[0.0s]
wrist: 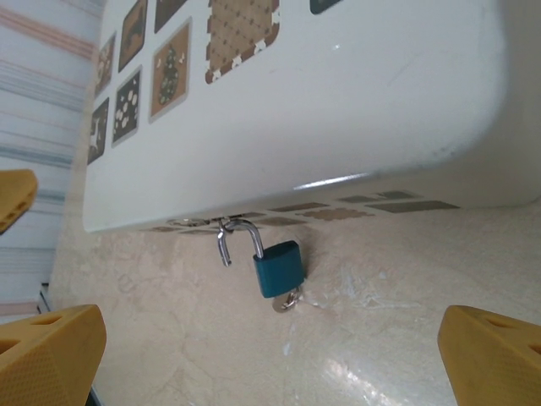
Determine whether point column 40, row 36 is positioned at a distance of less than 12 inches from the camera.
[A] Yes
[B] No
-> B
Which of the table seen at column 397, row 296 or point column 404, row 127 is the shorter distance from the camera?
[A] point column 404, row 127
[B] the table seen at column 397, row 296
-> A
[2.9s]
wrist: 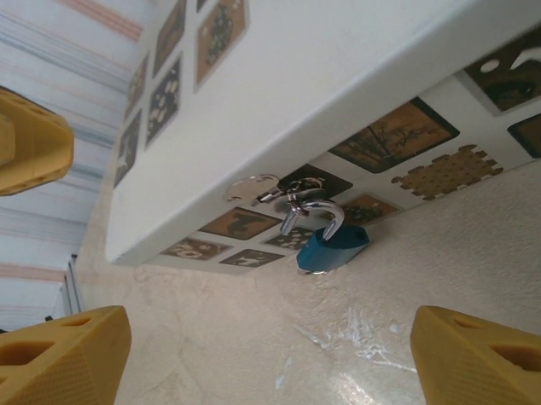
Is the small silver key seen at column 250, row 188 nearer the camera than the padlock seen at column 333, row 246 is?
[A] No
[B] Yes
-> B
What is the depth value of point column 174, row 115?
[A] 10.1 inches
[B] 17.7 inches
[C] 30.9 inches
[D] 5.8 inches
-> D
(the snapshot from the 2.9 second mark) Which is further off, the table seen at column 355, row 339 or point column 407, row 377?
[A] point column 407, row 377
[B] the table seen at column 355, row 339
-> B
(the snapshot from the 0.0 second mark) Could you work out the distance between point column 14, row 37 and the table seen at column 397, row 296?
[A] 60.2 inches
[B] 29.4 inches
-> B
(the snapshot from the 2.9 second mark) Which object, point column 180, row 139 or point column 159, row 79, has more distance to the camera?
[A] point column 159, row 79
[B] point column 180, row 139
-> A
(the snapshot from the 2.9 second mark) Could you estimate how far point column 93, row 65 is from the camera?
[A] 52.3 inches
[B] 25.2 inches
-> B
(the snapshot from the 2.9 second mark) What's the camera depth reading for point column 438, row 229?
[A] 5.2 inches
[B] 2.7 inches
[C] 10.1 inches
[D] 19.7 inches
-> A
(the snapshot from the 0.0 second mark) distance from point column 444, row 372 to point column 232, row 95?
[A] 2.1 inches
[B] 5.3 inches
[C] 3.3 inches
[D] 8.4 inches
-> B
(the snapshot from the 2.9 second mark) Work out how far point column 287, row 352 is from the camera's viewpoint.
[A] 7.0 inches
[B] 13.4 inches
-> A
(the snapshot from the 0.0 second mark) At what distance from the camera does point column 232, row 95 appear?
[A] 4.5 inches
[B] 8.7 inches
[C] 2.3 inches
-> A
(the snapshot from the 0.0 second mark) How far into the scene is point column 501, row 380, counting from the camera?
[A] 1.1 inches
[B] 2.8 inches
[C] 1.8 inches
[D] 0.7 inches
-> B
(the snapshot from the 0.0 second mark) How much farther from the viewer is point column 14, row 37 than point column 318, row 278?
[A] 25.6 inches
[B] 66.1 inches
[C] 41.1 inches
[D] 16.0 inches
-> D
